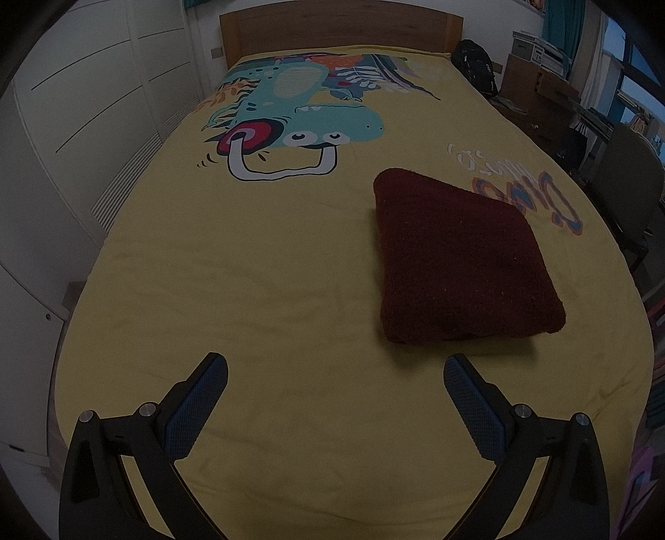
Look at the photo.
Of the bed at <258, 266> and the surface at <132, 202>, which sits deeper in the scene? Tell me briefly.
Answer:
The surface at <132, 202> is the more distant one.
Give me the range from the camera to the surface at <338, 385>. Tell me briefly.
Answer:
0.274 m or so.
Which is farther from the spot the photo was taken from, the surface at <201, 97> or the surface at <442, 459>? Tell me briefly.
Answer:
The surface at <201, 97> sits farther back.
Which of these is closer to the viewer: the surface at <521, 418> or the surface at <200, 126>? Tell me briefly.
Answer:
The surface at <521, 418>, I think.
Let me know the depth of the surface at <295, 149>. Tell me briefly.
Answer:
Maybe 0.533 m.
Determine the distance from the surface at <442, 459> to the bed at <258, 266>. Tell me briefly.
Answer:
Around 0.353 m.
